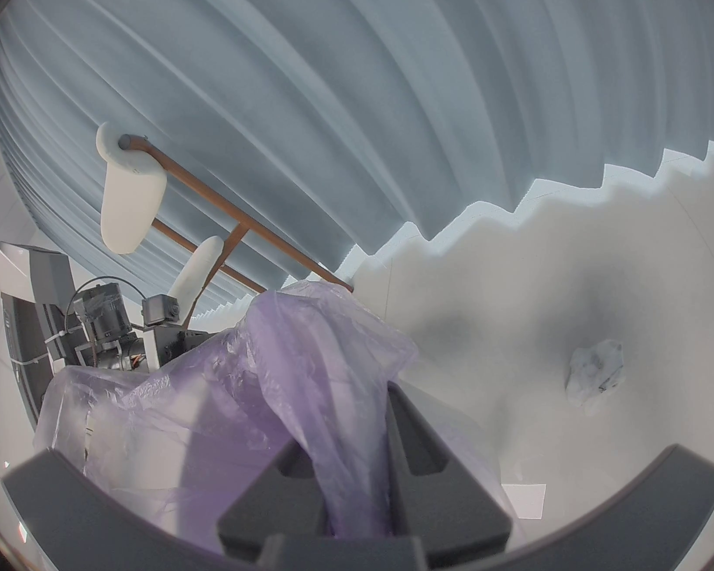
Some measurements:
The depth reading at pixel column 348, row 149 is 51 cm.
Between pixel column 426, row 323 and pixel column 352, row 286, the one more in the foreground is pixel column 426, row 323.
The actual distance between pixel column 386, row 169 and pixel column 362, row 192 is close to 16 cm.
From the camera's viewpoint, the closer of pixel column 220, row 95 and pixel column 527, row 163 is pixel column 220, row 95.
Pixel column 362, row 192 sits 59 cm from the camera.
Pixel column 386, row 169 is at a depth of 43 cm.
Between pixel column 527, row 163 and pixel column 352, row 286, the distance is 62 cm.
